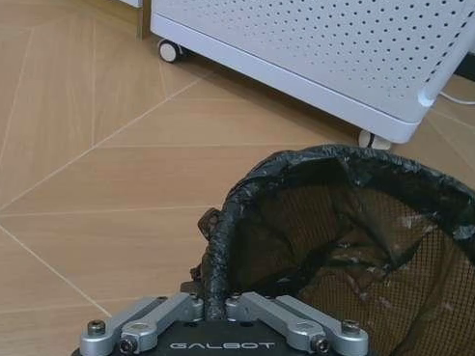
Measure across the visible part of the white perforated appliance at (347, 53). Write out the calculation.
Actual span ≈ 57.3 cm
Opposite edges: (160, 53), (465, 53)
Span in the image = 465 − 160 = 305 px
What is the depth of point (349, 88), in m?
0.648
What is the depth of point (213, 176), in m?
0.638
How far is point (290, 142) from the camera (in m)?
0.725
